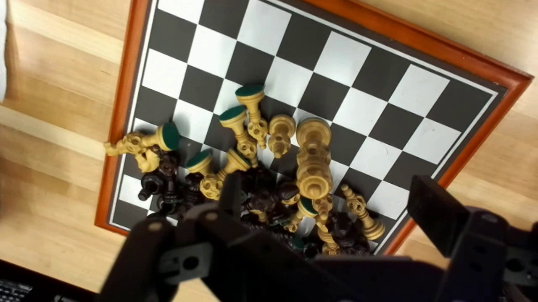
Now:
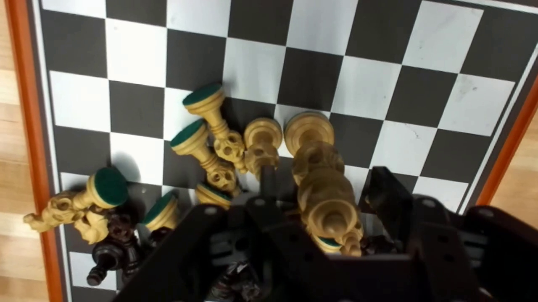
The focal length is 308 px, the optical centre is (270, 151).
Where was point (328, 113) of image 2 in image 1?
[330, 122]
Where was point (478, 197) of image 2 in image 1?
hidden
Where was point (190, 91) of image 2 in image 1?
[240, 85]
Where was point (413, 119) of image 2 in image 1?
[387, 140]
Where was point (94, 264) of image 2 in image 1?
[141, 187]
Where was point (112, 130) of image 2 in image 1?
[179, 98]
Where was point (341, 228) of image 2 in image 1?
[318, 193]
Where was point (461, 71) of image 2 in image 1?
[427, 116]
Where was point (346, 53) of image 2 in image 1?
[352, 86]
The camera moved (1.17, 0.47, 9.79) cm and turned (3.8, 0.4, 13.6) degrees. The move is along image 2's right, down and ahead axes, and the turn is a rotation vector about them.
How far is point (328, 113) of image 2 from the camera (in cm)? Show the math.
Match in image 1: (330, 122)
Lens distortion: small
Without the rotation = (330, 122) rotated by (-3.8, -0.4, -13.6) degrees = (321, 129)
Shift in y = 129 - 113 = 16 px
Pixels from centre = 129 - 151 = -22 px
Depth = (focal length * move down - pixels from centre * move ahead) / shift = (308 * 0.47 - (-22) * 9.79) / 16 = (144.76 - (-215.38)) / 16 = 360.14 / 16 = 22.5 cm
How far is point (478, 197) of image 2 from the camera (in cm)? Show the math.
Match in image 1: hidden, so can't triangulate
Depth ≈ 24.7 cm
